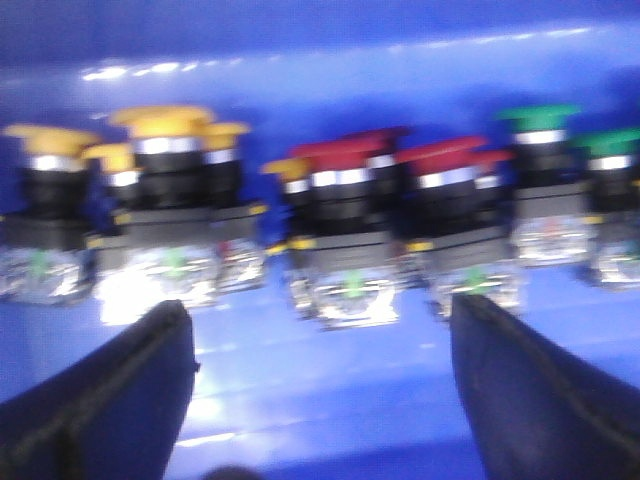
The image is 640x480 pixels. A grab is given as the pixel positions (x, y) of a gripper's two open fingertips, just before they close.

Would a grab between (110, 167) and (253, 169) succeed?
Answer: Yes

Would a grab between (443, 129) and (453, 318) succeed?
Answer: No

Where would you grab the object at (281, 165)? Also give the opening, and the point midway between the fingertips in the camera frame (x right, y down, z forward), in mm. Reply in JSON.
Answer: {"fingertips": [[316, 326], [323, 131]], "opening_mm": 90, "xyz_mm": [0, 6, 225]}

